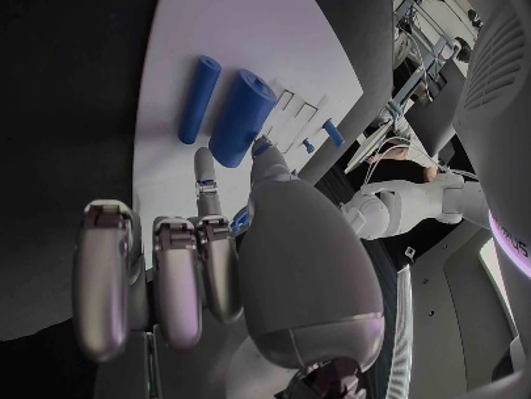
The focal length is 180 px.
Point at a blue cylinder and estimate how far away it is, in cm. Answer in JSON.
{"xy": [251, 100], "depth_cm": 11.5}
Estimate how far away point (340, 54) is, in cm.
17.2
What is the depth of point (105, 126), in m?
0.092
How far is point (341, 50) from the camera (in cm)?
16.7
